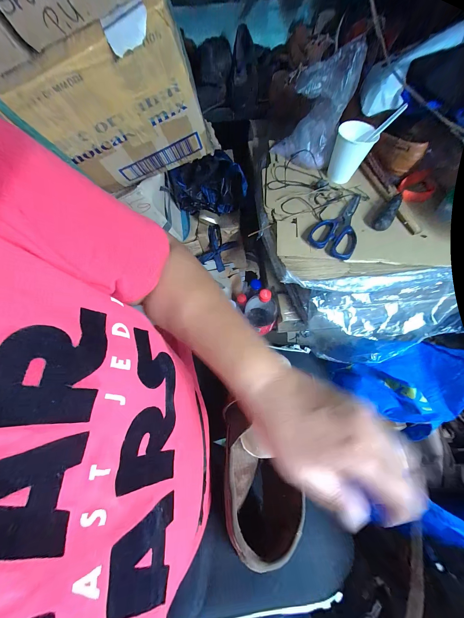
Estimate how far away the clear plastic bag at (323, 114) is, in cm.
44.9
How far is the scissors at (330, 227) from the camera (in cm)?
43.7
